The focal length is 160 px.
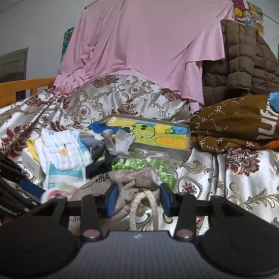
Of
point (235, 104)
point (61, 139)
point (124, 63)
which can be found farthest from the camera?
point (124, 63)

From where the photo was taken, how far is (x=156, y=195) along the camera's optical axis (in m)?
0.12

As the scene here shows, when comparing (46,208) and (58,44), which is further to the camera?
(58,44)

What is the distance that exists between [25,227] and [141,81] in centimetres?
85.1

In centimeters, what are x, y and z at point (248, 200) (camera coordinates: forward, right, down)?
(24.9, 22.0, 11.9)

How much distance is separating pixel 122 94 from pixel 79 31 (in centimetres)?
81.4

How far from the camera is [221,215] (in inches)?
2.48

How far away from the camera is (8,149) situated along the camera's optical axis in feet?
0.96

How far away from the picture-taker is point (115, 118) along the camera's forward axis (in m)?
0.69

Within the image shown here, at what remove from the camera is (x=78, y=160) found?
1.012 ft

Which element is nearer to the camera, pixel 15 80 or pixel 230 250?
pixel 230 250

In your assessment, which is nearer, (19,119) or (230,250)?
(230,250)

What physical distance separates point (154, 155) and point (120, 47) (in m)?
0.99

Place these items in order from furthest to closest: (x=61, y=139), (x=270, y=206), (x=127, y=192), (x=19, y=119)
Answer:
(x=19, y=119) → (x=61, y=139) → (x=270, y=206) → (x=127, y=192)

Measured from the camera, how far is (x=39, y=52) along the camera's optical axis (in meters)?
1.14

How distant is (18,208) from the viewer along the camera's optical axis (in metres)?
0.11

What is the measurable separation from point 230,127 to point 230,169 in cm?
17.0

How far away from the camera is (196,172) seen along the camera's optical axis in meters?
0.36

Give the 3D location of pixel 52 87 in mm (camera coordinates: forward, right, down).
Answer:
(831, -529, -328)

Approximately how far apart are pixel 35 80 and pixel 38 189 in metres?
0.78

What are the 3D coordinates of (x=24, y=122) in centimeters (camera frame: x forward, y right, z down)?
(40.4, -36.3, -6.1)

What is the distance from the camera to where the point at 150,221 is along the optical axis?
232 millimetres

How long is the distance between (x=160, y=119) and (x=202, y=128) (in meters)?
0.22
